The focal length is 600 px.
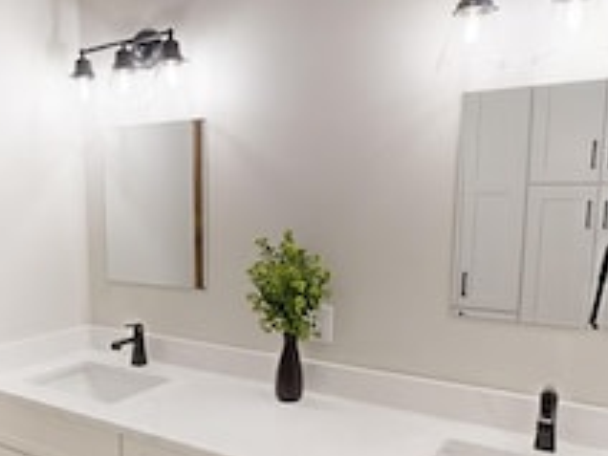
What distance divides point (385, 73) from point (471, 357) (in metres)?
0.84

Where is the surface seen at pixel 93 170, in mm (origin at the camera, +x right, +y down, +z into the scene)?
(-868, -216, 2317)

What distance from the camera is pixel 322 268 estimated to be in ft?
6.19

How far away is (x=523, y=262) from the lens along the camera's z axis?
165cm

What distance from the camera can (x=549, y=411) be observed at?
1.52 meters

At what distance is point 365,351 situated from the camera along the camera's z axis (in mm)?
1848

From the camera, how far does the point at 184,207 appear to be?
6.96 ft

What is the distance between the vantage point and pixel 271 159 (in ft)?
6.50

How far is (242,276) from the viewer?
2.04 meters

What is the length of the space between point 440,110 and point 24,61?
1.45 m

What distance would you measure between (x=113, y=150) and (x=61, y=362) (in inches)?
33.0

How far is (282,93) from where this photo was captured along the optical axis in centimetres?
195

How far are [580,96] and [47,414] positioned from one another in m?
1.71

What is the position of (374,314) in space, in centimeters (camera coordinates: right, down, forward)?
(19, 27, 183)

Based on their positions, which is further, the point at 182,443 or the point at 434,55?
the point at 434,55

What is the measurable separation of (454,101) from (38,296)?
159 cm

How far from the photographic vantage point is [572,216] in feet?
5.26

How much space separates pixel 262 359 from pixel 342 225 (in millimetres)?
544

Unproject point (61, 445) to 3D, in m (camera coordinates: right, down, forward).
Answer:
(-0.76, 0.67, 1.68)
